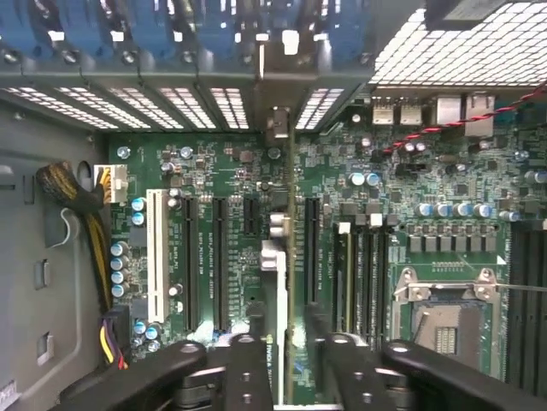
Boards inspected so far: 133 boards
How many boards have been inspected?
So far, 133 boards have been inspected.
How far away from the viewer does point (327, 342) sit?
It's 10.9 centimetres away.
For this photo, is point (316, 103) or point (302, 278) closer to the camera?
It's point (316, 103).
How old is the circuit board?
Can't tell from the photo.
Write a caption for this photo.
A black gripper reaches into an open computer case with a green circuit board inside.
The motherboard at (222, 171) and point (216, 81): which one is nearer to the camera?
Point (216, 81) is the nearer one.
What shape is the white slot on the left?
A long, thin rectangle.
